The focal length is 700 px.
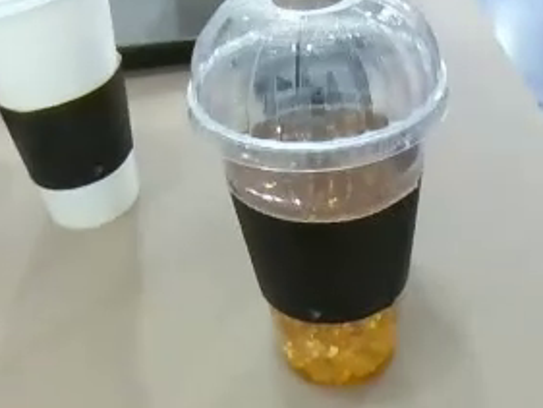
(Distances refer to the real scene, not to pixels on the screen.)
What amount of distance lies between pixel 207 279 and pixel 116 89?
12.0cm

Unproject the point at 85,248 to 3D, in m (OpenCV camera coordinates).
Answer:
(-0.112, 0.025, 0.411)

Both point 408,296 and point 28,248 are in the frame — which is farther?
point 28,248

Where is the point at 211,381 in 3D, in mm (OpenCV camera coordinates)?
(-29, 84, 326)

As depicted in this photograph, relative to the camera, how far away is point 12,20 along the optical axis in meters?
0.325

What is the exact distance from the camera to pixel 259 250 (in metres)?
0.264

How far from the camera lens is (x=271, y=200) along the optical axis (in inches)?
9.28

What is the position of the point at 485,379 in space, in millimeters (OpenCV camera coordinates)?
(100, 81, 309)

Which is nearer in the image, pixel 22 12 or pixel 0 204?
pixel 22 12

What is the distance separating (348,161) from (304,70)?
31 millimetres

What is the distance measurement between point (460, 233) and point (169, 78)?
0.283 metres

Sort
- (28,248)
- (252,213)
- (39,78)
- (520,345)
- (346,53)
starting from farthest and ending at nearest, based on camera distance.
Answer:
(28,248)
(39,78)
(520,345)
(252,213)
(346,53)

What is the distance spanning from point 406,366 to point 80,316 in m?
0.176

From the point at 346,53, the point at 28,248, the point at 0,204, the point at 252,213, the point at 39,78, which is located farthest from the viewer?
the point at 0,204

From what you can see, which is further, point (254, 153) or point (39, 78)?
point (39, 78)

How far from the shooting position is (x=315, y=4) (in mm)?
223

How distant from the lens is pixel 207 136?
0.751 ft

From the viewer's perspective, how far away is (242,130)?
0.222 meters

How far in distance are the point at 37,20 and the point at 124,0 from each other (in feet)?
1.270

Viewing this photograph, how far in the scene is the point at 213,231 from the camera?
0.412 m

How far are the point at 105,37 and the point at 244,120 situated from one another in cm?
18.3

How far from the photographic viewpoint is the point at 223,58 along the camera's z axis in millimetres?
221

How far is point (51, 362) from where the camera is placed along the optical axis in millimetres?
346
